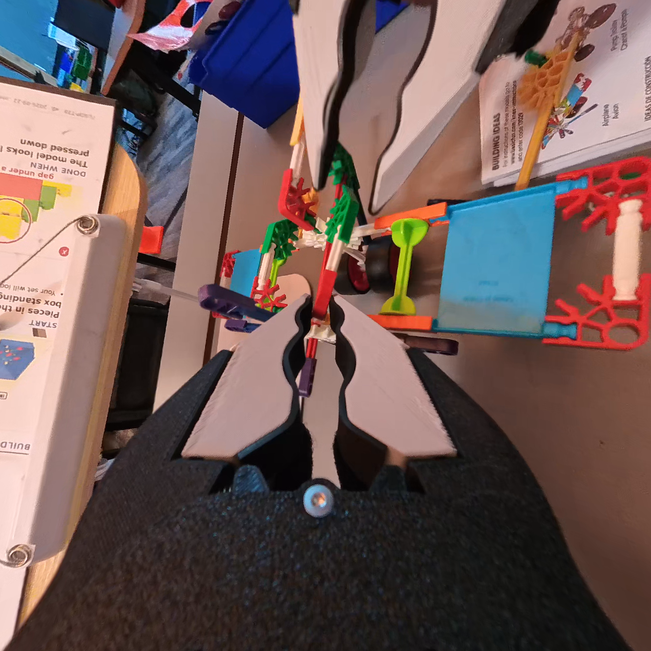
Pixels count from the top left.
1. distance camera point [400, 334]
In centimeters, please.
~13.9 cm
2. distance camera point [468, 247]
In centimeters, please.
~11.7 cm
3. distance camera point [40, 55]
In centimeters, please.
~424.1 cm
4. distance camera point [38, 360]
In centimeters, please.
~17.5 cm
